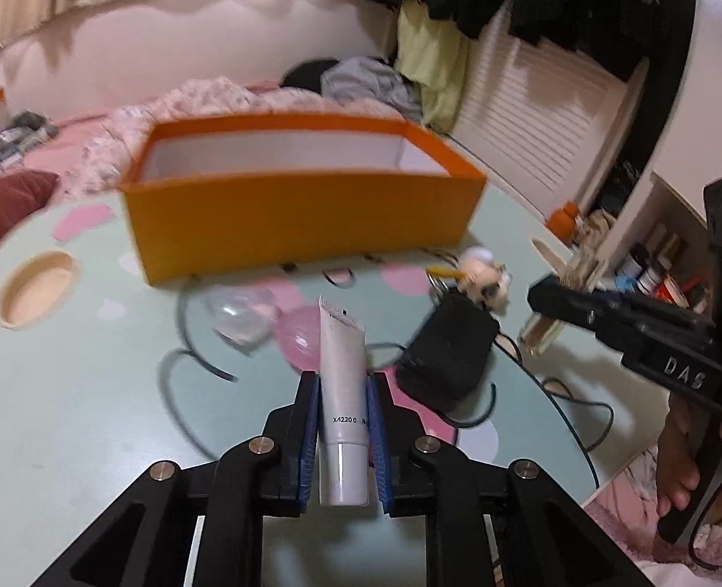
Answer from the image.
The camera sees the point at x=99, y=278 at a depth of 16 cm.
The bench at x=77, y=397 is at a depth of 11 cm.
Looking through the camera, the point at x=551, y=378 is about 18 cm away.
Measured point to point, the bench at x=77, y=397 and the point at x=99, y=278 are 9 cm apart.
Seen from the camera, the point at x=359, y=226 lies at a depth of 21 cm.
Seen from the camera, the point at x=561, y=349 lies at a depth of 21 cm.
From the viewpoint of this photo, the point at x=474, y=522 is 5 cm away.
